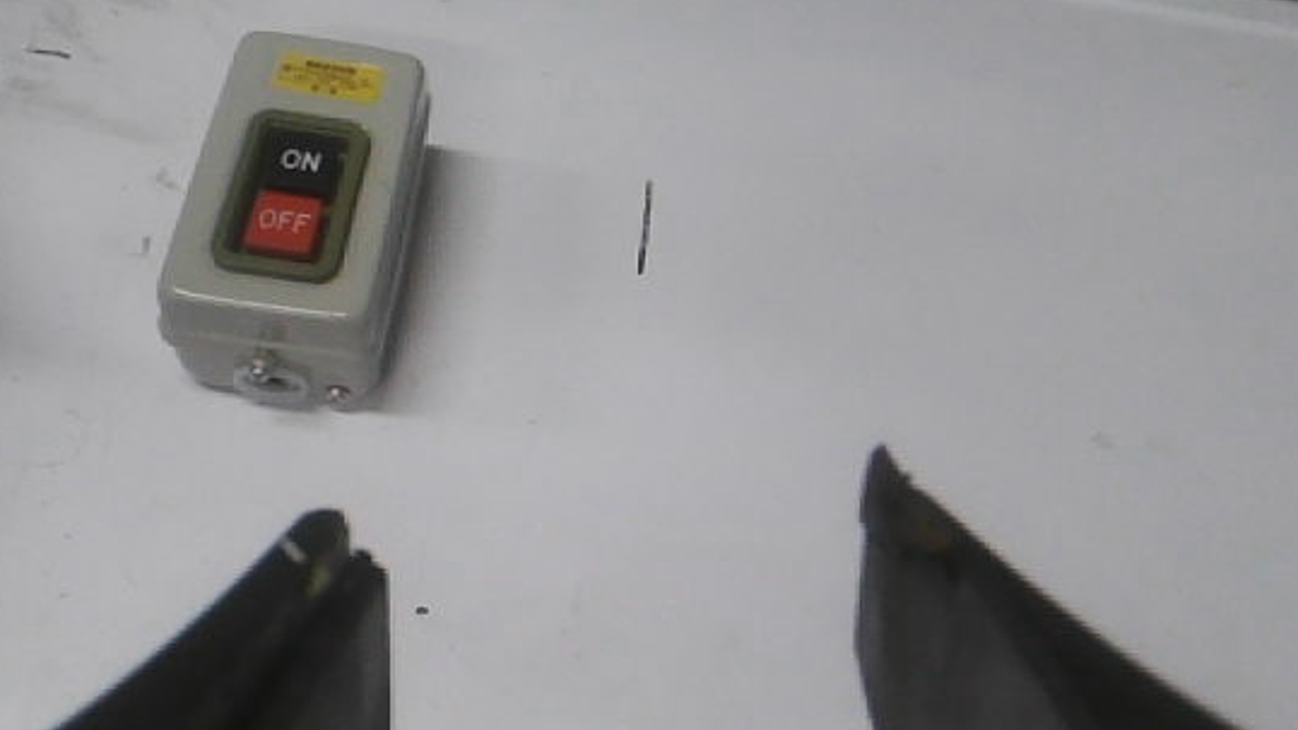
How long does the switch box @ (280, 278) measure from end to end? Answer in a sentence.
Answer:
It measures roughly 0.106 m.
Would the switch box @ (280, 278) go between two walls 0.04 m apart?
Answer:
no
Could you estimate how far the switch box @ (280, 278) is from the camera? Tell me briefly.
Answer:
0.307 m, roughly.
